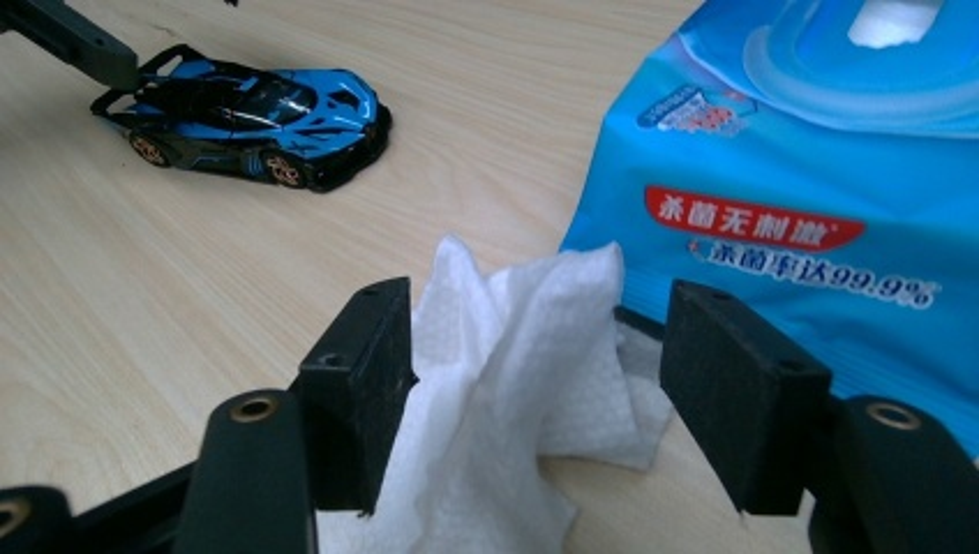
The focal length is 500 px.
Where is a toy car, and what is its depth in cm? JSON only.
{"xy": [287, 128], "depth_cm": 23.6}
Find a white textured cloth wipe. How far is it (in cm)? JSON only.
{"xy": [525, 393], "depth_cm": 11.8}
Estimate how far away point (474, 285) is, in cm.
14.7
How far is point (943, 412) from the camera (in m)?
0.115
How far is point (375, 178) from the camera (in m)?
0.238
